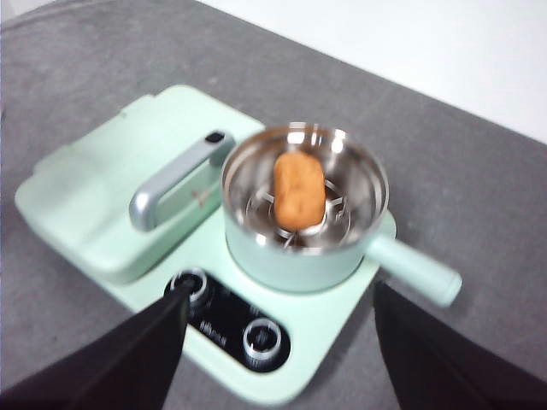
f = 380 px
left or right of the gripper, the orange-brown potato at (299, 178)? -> right
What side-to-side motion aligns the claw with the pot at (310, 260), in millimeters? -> 25 mm right
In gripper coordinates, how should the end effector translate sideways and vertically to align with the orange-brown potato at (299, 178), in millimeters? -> 18 mm right / 37 mm down
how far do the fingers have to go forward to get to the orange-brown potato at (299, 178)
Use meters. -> 0.241 m
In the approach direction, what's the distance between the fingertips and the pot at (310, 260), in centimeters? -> 17.7 cm
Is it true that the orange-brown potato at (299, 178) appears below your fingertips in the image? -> no
